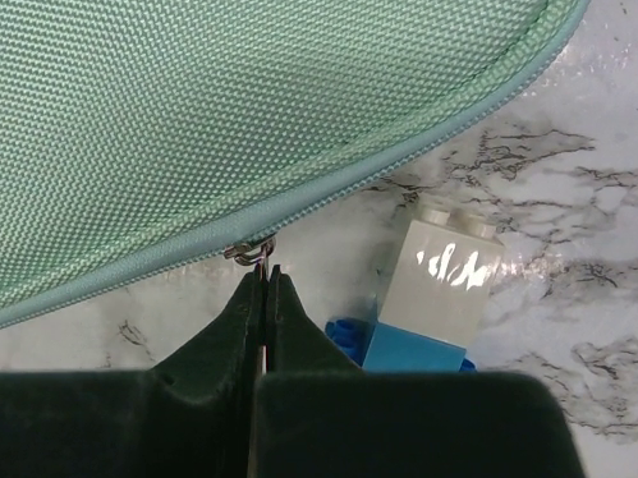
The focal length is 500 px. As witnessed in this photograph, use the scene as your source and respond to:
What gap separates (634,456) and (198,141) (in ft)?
0.71

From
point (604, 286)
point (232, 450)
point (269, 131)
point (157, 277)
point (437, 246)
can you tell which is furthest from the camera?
point (157, 277)

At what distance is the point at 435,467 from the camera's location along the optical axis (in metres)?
0.03

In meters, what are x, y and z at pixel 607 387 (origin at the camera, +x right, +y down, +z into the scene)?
(0.115, 0.059, 0.207)

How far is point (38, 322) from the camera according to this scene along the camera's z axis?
230 mm

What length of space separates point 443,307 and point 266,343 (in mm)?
91

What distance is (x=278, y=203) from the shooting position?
4.27 inches

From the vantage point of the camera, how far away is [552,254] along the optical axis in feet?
0.64

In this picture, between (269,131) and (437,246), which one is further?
(437,246)

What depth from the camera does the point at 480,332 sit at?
20.7cm

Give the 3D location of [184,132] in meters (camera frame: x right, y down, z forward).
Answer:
(-0.029, -0.023, 0.106)

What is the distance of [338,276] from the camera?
8.18 inches

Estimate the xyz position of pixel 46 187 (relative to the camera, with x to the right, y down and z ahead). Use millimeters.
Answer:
(-63, -12, 111)

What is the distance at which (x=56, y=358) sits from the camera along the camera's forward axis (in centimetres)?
23.3

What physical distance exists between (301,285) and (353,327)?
0.03m

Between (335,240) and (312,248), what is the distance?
1.0cm

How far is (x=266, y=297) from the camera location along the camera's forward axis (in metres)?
0.12

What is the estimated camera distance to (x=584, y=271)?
0.644 feet

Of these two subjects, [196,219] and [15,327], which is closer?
[196,219]

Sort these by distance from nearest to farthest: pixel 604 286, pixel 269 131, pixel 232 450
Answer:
pixel 232 450, pixel 269 131, pixel 604 286

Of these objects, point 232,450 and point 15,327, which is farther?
point 15,327

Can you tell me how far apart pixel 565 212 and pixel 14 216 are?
0.18 metres
